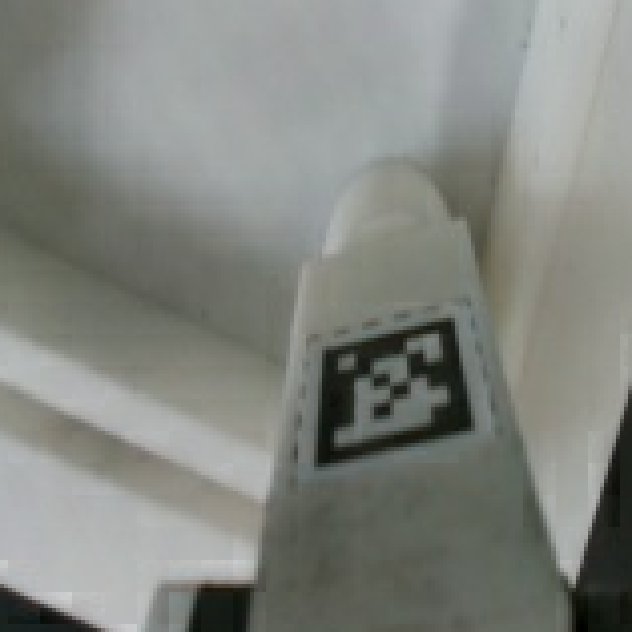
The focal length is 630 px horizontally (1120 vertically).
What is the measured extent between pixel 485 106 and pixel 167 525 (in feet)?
0.28

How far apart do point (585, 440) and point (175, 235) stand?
0.09 meters

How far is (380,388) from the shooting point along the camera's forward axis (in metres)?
0.09

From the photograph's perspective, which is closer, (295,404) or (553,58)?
(295,404)

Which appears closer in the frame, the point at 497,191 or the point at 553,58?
the point at 553,58

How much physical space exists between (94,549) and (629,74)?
11.8 centimetres

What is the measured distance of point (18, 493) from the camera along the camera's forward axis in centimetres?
13.5

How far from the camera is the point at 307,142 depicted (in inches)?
5.62

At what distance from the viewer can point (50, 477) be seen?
0.13 metres

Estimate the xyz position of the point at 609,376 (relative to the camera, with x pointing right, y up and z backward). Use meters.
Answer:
(0.059, -0.007, -0.123)

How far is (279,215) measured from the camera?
146 millimetres

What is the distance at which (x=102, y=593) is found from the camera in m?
0.14

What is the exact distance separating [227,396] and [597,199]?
7.8 cm

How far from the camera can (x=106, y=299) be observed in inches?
5.79

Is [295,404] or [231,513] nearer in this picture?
[295,404]

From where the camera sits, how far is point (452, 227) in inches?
4.50

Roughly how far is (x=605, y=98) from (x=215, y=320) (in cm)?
8.9

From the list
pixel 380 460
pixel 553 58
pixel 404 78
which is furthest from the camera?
pixel 404 78

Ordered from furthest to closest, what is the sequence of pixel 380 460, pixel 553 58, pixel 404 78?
pixel 404 78
pixel 553 58
pixel 380 460

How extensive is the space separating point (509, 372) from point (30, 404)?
9.5 centimetres

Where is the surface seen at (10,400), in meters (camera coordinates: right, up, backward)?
(-0.060, -0.009, -0.132)

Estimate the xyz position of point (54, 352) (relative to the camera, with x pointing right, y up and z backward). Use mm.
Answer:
(-50, -4, -128)

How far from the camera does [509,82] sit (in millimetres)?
137
